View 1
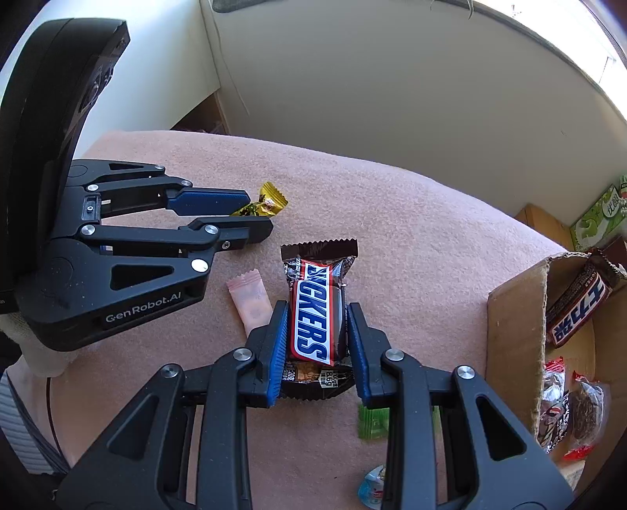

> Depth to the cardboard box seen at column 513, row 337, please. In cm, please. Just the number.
8.6
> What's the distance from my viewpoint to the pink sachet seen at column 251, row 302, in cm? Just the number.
13.6
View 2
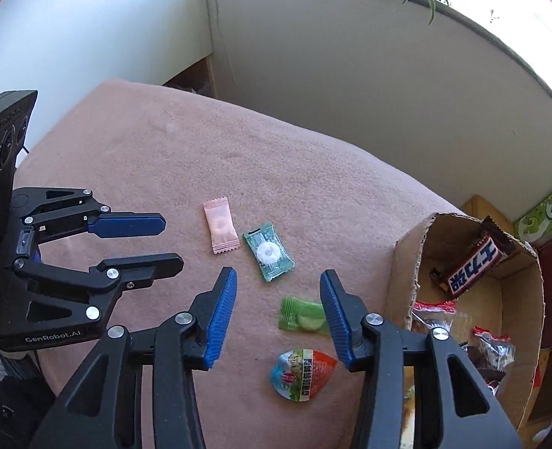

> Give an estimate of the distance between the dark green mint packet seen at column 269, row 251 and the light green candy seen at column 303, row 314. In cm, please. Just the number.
5.4
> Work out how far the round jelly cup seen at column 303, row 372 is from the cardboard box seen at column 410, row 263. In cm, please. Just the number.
9.8
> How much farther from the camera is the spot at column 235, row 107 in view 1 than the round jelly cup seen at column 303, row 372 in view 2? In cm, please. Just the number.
47.8
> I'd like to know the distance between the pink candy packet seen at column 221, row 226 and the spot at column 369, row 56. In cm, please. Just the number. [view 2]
51.8
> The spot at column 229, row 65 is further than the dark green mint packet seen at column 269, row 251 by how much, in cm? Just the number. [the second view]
42.7
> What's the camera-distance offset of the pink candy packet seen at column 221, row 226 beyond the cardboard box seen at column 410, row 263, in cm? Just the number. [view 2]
6.3
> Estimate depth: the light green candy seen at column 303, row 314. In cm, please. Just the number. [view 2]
15.9
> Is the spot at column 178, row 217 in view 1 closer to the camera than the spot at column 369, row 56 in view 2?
Yep
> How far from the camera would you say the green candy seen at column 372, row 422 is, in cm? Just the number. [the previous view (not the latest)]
10.1
